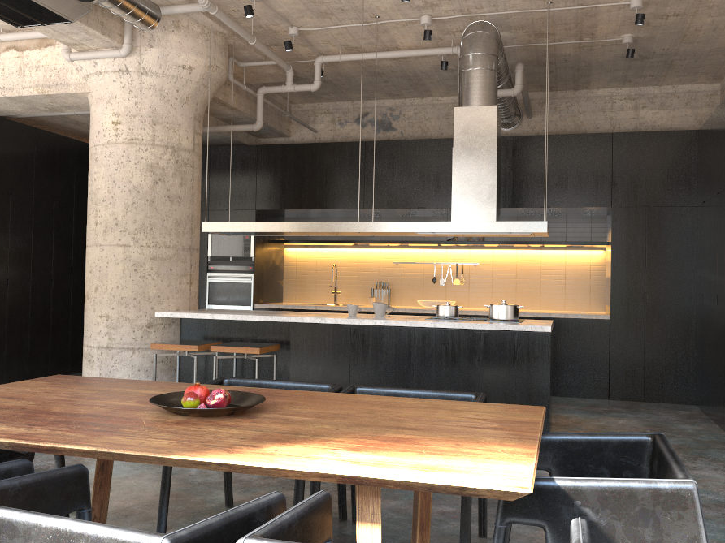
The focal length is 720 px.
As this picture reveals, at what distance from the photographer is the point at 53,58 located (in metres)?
6.95

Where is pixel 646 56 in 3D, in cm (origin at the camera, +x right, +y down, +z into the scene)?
(310, -235, 786)

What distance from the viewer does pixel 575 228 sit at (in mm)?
9215

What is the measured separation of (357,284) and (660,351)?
398 centimetres

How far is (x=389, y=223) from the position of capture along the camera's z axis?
6228 mm

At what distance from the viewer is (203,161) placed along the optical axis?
9544 millimetres

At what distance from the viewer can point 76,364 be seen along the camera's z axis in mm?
9331

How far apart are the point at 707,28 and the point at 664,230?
2.17 m

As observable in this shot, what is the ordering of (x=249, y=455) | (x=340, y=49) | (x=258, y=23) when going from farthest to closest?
(x=340, y=49) > (x=258, y=23) > (x=249, y=455)

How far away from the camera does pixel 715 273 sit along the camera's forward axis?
691cm

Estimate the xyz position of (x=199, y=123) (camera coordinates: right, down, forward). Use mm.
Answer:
(-1620, -1471, 7150)

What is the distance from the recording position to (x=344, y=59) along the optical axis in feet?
25.4

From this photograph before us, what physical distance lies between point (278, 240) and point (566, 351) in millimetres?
4074

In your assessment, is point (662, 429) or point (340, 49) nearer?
point (662, 429)

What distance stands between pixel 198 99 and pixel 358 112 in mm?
3423

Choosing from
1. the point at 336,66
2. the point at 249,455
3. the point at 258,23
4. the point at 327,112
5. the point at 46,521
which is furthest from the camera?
the point at 327,112

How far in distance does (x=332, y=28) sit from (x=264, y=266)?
356cm

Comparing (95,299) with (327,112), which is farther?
(327,112)

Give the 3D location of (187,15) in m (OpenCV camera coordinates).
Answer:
(-1.59, -2.33, 6.53)

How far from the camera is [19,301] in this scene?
8332 mm

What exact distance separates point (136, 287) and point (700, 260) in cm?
580

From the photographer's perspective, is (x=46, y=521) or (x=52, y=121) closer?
(x=46, y=521)

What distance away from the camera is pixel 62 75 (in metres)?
6.91
